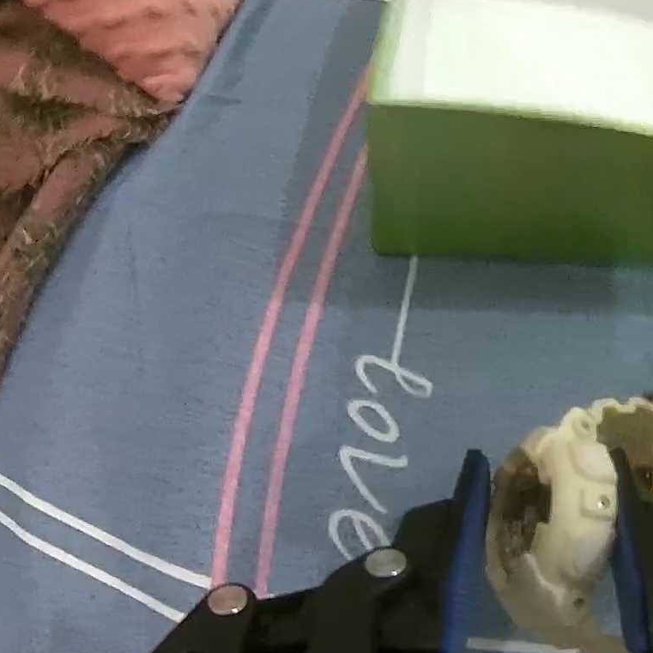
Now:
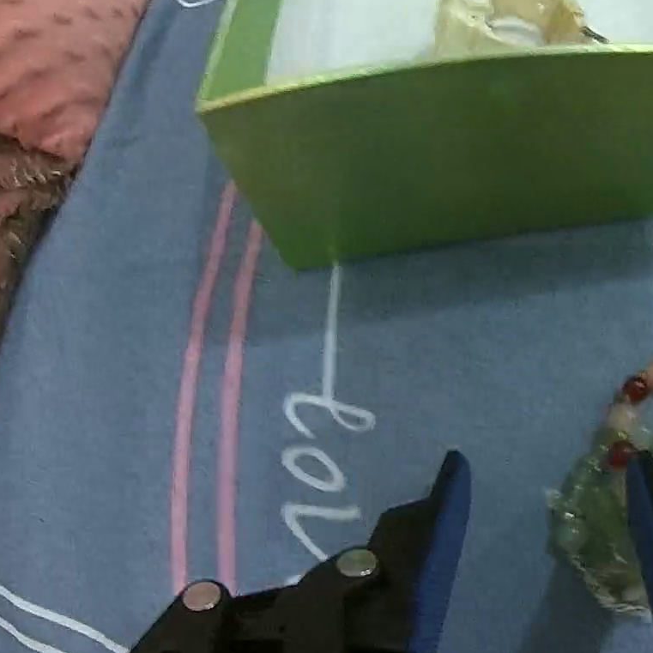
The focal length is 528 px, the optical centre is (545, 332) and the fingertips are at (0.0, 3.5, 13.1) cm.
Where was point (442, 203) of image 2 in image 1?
[519, 226]
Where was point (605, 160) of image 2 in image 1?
out of view
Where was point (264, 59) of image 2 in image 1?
[395, 71]
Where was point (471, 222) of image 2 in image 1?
[534, 246]
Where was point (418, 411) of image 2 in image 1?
[467, 391]
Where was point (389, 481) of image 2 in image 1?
[437, 444]
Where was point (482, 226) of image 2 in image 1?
[541, 251]
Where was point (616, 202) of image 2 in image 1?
[650, 251]
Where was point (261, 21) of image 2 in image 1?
[400, 38]
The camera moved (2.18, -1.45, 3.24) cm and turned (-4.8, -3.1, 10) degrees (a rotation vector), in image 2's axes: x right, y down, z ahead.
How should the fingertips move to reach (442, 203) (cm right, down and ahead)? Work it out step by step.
Same point in image 1: (519, 226)
Lens distortion: small
Without the rotation = (519, 226) rotated by (4.8, 3.1, -10) degrees = (525, 183)
Parallax in x = 525 - 442 = 83 px
Pixels from centre = 525 - 545 = -20 px
Depth = (focal length × move right - pixels from centre × move ahead) / parallax = (528 × 2.18 - (-20) × 3.24) / 83 = (1151.04 - (-64.8)) / 83 = 1215.84 / 83 = 14.6 cm
Right of the camera = (x - centre x) × depth / focal length = (442 - 545) × 14.6 / 528 = -2.8 cm
Down from the camera = (y - centre y) × depth / focal length = (203 - 332) × 14.6 / 528 = -3.6 cm
From the fingertips = (right, down, depth) - fingertips = (-2.8, -3.6, 14.6) - (0.0, 3.5, 13.1) = (-2.8, -7.1, 1.5) cm
Would the fingertips close on that exact spot? no
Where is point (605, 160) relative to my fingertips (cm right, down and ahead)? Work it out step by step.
Same point in image 1: out of view, so can't triangulate
Depth by eye ≈ 13.7 cm
Right of the camera = (x - centre x) × depth / focal length = (605 - 545) × 13.7 / 528 = 1.6 cm
Down from the camera = (y - centre y) × depth / focal length = (160 - 332) × 13.7 / 528 = -4.5 cm
From the fingertips = (right, down, depth) - fingertips = (1.6, -4.5, 13.7) - (0.0, 3.5, 13.1) = (1.6, -8.0, 0.6) cm
Would the fingertips close on that exact spot? no
